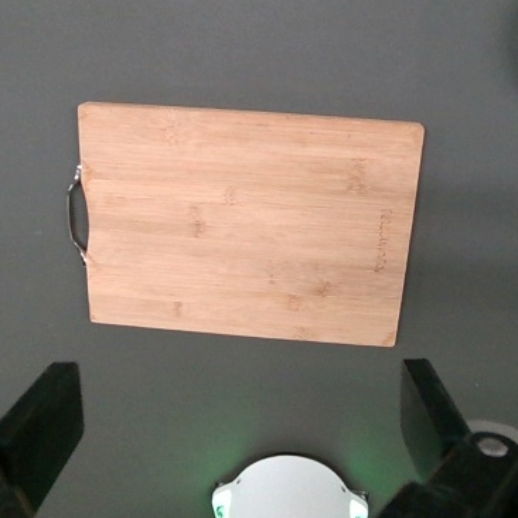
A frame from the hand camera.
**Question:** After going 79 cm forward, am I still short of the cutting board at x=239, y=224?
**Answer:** no

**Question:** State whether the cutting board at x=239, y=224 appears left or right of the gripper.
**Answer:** Should be left.

